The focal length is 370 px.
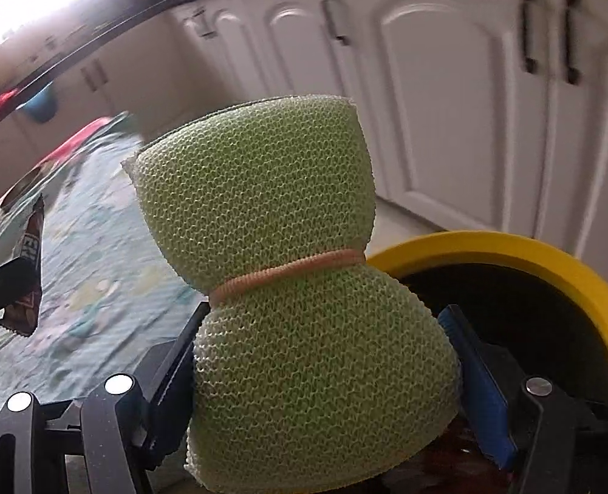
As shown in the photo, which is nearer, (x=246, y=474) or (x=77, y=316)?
(x=246, y=474)

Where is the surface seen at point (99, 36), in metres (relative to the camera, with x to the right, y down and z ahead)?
(-0.919, -0.891, 1.265)

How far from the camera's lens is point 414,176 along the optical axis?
78.3 centimetres

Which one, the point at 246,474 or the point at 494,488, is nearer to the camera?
the point at 246,474

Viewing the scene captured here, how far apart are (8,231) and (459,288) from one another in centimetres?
62.6

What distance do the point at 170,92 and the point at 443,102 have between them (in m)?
1.432

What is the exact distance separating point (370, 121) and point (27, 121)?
57.85 inches

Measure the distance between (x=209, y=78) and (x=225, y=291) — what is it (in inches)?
63.12

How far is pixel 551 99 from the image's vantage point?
15.12 inches

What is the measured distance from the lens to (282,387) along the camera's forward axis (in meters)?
0.084

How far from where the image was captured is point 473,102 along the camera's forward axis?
508 mm

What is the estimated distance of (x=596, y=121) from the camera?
345mm

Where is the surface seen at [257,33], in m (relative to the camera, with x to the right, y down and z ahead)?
(-0.136, -0.584, 0.901)

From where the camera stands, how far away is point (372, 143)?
83.2cm

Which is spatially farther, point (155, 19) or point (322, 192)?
point (155, 19)

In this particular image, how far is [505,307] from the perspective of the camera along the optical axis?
0.285 meters

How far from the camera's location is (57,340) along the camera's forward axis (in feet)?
0.932

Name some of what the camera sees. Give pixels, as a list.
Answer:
- green foam net roll [284,297]
